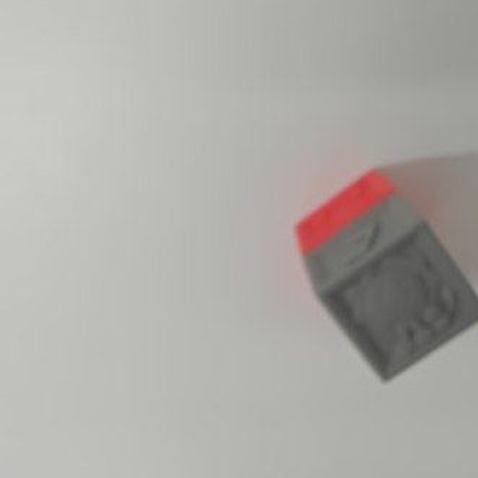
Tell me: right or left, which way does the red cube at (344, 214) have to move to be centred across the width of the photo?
left
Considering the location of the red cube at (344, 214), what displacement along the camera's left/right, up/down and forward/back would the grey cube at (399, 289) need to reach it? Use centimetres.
1.6 cm to the left, 3.7 cm up, 5.6 cm forward
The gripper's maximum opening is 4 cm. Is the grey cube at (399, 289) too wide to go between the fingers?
yes
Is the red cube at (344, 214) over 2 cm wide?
yes
